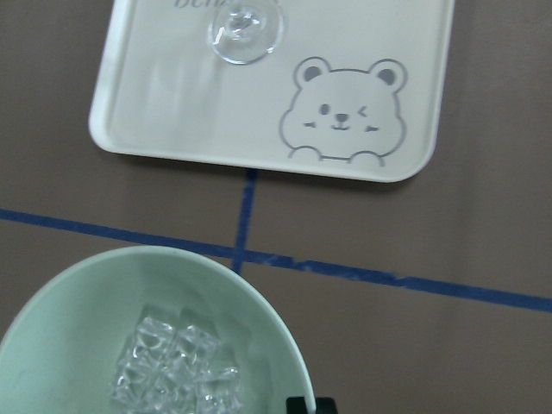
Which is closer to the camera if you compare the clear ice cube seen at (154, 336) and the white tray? clear ice cube
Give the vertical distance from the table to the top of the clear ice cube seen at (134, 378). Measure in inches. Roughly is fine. 6
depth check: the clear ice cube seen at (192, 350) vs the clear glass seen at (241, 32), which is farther clear glass
